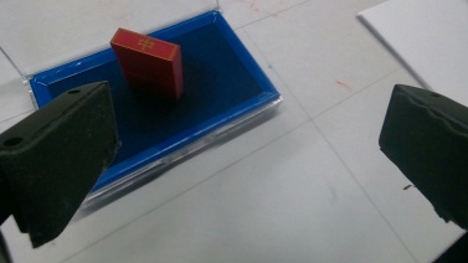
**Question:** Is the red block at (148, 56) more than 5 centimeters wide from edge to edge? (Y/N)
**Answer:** N

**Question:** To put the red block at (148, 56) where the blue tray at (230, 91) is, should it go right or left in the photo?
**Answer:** right

